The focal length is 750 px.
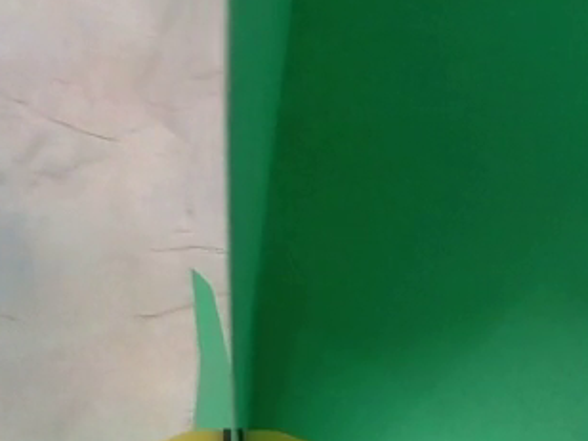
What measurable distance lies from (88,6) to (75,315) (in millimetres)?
94

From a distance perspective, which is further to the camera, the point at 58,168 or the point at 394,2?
the point at 58,168

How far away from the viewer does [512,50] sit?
125 mm

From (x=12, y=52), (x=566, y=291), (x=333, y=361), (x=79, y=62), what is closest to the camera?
(x=566, y=291)

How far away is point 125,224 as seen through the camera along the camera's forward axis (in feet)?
0.675

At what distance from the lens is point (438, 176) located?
5.33 inches

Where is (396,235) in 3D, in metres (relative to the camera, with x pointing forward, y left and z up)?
(0.142, -0.019, -0.003)

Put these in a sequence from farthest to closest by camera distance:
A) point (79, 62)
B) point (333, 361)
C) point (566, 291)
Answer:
point (79, 62) → point (333, 361) → point (566, 291)

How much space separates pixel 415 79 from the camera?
0.135 meters

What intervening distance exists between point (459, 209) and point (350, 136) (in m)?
0.025

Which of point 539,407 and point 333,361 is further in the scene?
point 333,361

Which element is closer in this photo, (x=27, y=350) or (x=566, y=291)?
(x=566, y=291)

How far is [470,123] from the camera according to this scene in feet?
0.427

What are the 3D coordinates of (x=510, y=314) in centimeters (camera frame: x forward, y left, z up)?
(13.2, -3.6, -1.6)

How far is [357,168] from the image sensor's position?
0.144 metres

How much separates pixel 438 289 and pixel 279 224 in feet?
0.118

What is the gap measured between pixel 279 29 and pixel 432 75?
3.9 centimetres

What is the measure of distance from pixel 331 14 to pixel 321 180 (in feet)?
0.105

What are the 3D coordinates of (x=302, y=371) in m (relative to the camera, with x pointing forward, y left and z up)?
(0.158, -0.001, -0.031)

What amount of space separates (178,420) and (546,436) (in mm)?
106

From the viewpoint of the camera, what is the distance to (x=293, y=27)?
0.149 meters

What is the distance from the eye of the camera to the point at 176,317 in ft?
0.653

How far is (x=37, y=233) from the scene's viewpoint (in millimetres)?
234
